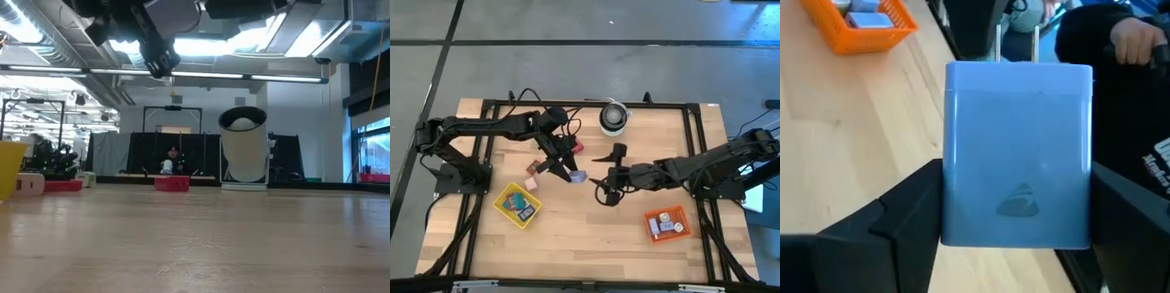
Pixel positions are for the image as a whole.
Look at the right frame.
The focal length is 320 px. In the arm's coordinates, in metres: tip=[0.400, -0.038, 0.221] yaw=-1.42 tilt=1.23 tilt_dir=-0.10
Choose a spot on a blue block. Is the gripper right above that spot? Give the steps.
Blue block: at (1018, 155)
Going straight down, the gripper lands at: (1011, 174)
Error right in the image ~ -0.008 m (measured in the arm's xy plane; from this camera angle, the point appears right of the landing spot)
Error up in the image ~ -0.006 m (measured in the arm's xy plane; from this camera angle, the point appears above the landing spot)
Image right, in the arm's axes = (cos(yaw), sin(yaw)) = (cos(-1.42), sin(-1.42)) = (0.150, -0.989)
Image up, in the arm's axes = (-sin(yaw), cos(yaw)) = (0.989, 0.150)
Move = error right * image right + error up * image up = -0.008 * (0.150, -0.989) + (-0.006) * (0.989, 0.150) = (-0.007, 0.007) m
Target = tip + move = (0.400, -0.038) + (-0.007, 0.007) = (0.393, -0.031) m
Distance to move = sqrt((-0.007)**2 + 0.007**2) = 0.010 m
Lined up (within 0.02 m)? 0.010 < 0.02, so yes
